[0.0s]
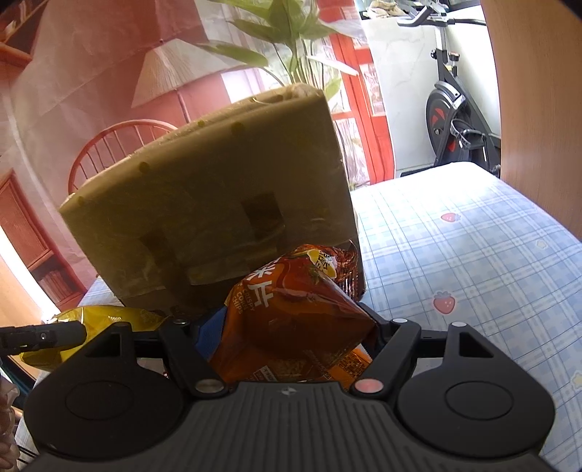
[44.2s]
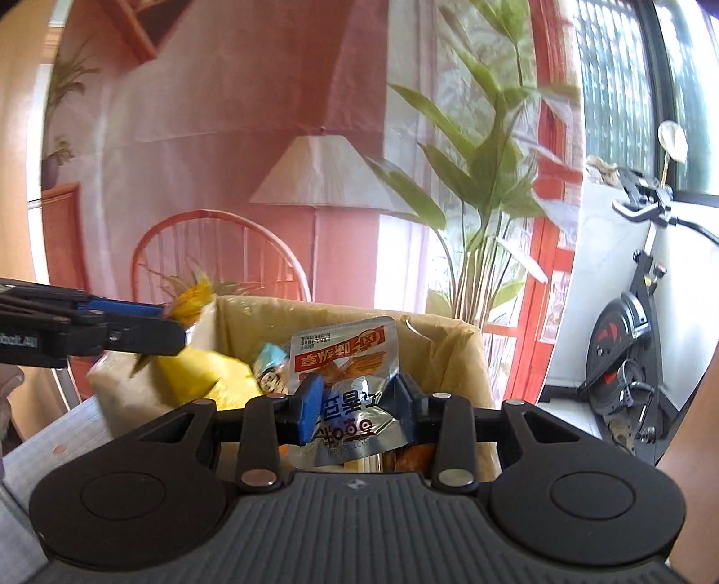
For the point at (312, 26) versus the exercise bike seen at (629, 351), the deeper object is the exercise bike seen at (629, 351).
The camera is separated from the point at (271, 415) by 82 millimeters.
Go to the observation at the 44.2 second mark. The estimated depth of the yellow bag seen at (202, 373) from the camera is 255 millimeters.
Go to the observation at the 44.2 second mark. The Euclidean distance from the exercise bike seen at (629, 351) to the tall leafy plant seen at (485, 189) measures 903 millimeters.
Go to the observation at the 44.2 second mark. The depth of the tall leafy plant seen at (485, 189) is 512 millimeters.
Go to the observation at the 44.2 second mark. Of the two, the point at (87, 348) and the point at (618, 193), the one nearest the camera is the point at (87, 348).
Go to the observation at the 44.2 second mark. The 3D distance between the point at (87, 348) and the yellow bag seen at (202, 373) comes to 171 millimeters.
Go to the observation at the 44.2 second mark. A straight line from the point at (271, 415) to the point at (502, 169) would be 553 millimeters long.
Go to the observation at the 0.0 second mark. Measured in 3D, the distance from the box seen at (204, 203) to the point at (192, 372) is 176 millimeters.
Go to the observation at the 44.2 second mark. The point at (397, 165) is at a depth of 510 millimeters.
